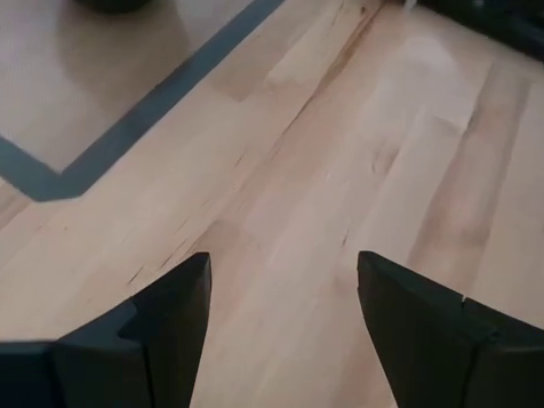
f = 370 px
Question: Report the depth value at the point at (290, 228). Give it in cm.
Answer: 27.4 centimeters

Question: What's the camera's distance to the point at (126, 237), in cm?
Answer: 24.8 centimeters

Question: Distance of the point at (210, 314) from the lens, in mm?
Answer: 234 millimeters

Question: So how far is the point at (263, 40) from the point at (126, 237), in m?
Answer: 0.237 meters

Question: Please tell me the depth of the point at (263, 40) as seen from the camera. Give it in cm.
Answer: 36.7 centimeters

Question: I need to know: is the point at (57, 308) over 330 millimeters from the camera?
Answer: no

